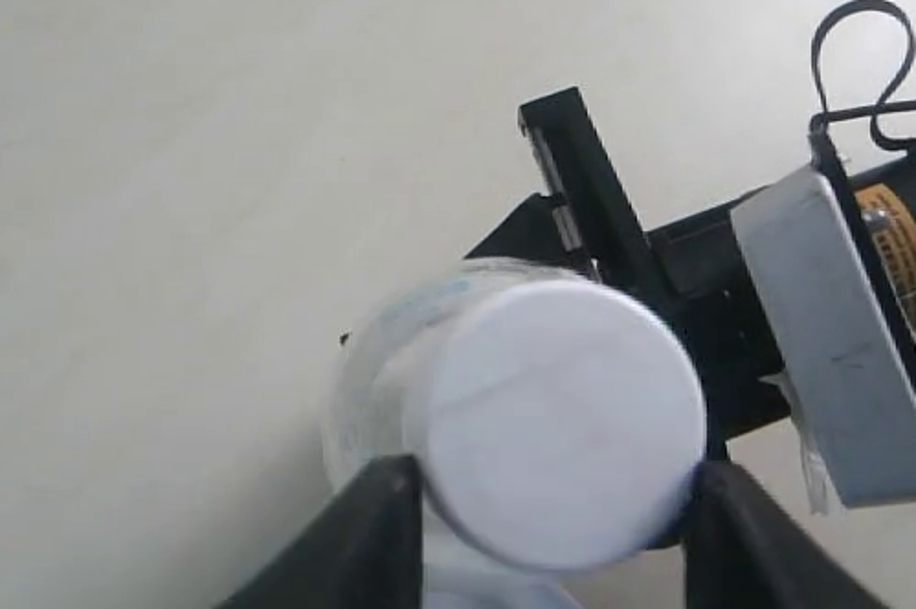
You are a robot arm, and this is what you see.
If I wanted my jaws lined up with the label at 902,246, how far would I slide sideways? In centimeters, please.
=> right 8.9
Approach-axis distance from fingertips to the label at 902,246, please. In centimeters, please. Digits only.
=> 12.6
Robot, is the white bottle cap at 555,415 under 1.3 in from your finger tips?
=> yes
